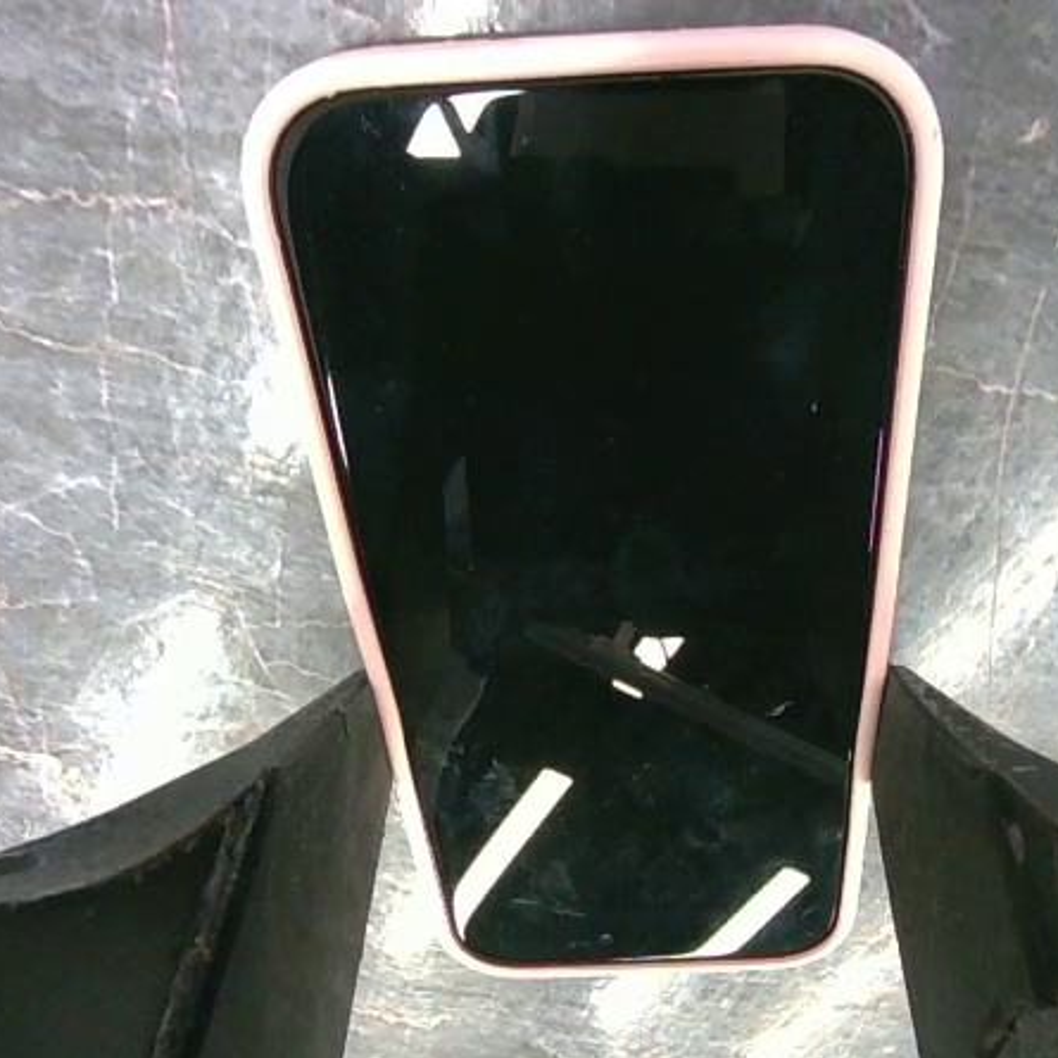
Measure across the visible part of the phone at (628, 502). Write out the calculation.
Physical size ~ 7.6 cm
Edge pixels: (323, 517), (907, 490)
Apparent size = sqrt((907 - 323)**2 + (517 - 490)**2) = 585 px
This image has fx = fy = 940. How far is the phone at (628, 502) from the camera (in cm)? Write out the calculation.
Depth = focal length * physical size / apparent size = 940 * 7.6 / 585 = 12.2 cm
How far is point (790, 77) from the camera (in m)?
0.10
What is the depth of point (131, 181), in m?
0.11
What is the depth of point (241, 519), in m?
0.13
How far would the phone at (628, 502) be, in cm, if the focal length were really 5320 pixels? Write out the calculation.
Depth = focal length * physical size / apparent size = 5320 * 7.6 / 585 = 69.1 cm
